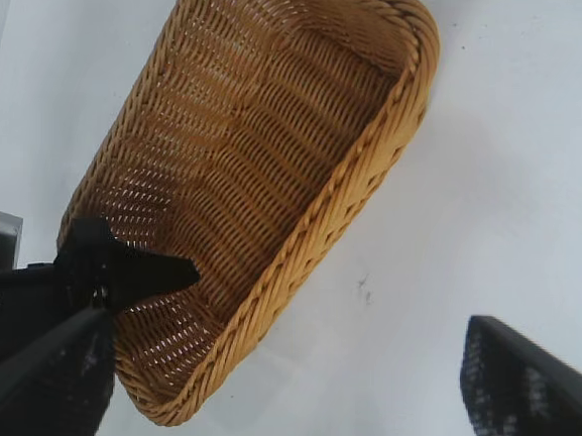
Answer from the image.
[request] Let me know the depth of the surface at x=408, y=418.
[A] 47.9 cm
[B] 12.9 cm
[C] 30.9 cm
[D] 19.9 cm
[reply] C
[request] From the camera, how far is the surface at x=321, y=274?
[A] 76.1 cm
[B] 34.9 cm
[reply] B
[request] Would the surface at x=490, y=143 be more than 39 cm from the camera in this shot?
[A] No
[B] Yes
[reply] A
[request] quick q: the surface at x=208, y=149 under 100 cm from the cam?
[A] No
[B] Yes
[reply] B
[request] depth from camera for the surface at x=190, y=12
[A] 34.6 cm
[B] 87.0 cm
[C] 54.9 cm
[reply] A
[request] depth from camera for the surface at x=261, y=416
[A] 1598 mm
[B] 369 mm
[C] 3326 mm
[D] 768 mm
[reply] B
